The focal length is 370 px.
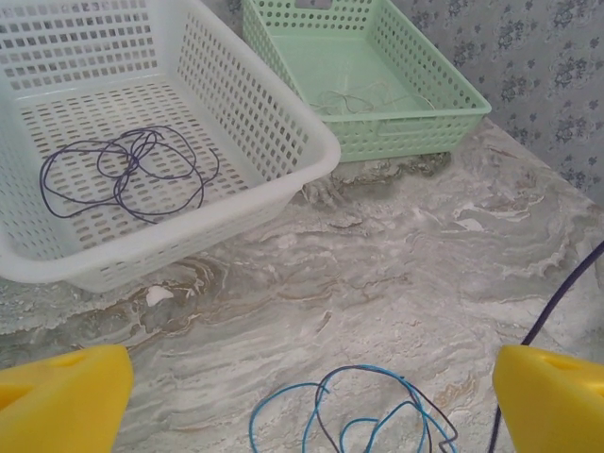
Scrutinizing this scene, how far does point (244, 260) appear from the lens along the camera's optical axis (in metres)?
0.359

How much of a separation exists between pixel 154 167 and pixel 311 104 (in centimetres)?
24.3

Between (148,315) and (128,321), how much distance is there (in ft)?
0.051

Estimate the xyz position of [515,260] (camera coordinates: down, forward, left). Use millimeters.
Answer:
(39, 435, -247)

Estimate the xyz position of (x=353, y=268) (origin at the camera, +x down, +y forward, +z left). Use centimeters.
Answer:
(4.2, 37.9, -4.8)

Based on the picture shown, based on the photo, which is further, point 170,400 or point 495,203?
point 495,203

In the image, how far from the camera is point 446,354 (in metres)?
0.343

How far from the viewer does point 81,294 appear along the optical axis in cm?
30.6

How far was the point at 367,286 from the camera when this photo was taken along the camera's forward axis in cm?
37.0

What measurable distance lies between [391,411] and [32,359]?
0.915 feet

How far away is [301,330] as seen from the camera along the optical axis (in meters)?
0.328

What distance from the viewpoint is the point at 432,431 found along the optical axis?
29.8cm

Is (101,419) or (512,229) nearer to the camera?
(101,419)

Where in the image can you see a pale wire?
(354, 99)

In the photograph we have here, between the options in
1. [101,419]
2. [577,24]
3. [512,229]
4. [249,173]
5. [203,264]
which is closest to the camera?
[101,419]

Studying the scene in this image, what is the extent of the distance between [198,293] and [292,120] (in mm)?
182

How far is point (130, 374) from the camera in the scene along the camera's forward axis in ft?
0.314

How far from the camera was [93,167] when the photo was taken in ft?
1.245
